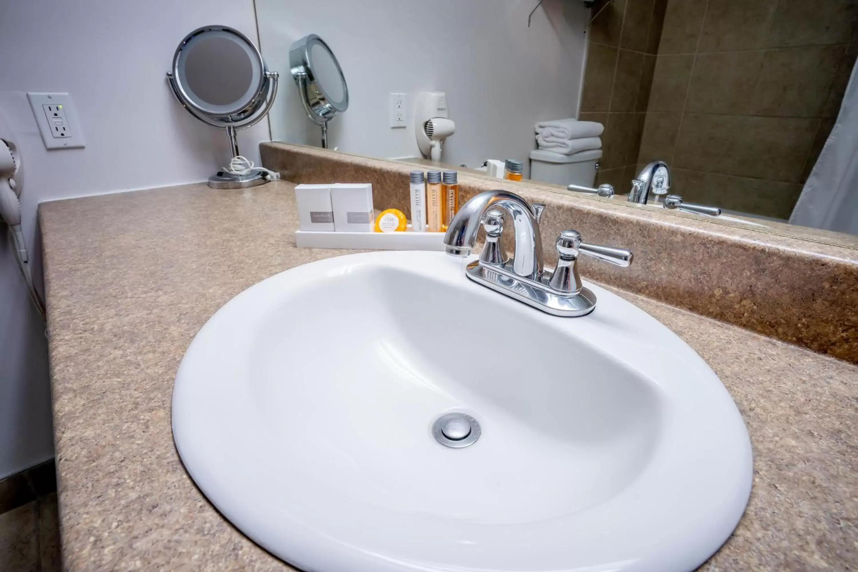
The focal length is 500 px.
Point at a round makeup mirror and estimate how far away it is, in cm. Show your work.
Pixel: (225, 93)
Endpoints: (208, 26), (249, 185)
Apparent span = √((249 − 208)² + (185 − 26)²) = 164 px
Real span ≈ 32.4 cm
Distance = focal length × real span ÷ apparent span = 500 × 32.4 ÷ 164 = 98.8 cm
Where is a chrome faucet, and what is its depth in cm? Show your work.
Pixel: (526, 256)
Endpoints: (454, 218), (595, 295)
Apparent span = √((595 − 454)² + (295 − 218)²) = 161 px
Real span ≈ 16.3 cm
Distance = focal length × real span ÷ apparent span = 500 × 16.3 ÷ 161 = 50.6 cm
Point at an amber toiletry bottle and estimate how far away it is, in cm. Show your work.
Pixel: (434, 202)
Endpoints: (433, 171), (436, 232)
Apparent span = √((436 − 433)² + (232 − 171)²) = 61 px
Real span ≈ 8.0 cm
Distance = focal length × real span ÷ apparent span = 500 × 8.0 ÷ 61 = 65.6 cm
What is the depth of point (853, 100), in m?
0.484
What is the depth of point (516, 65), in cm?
83.9
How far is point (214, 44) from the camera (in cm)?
95.9
